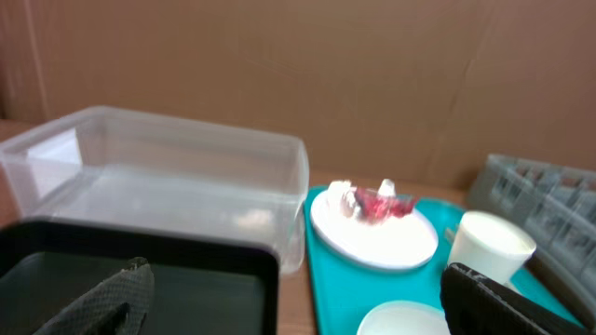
| gripper tip distance to the teal tray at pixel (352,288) | 28 centimeters. |
